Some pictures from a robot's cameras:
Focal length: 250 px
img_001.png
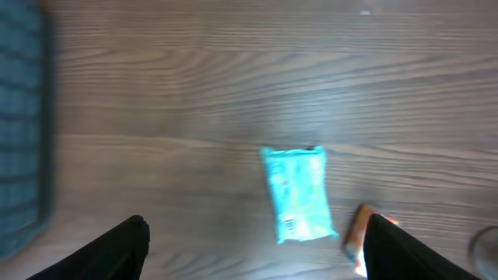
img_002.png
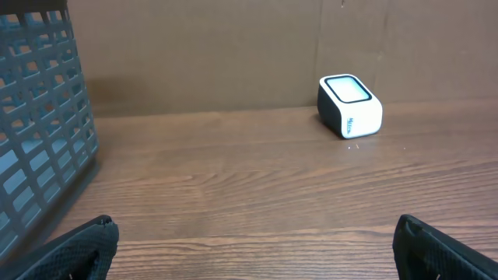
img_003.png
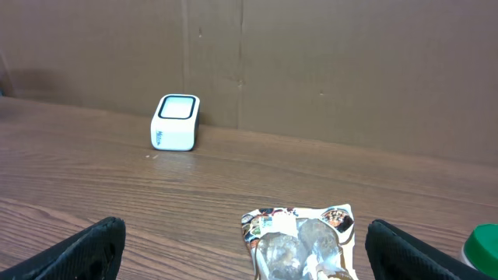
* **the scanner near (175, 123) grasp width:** 3.8 inches
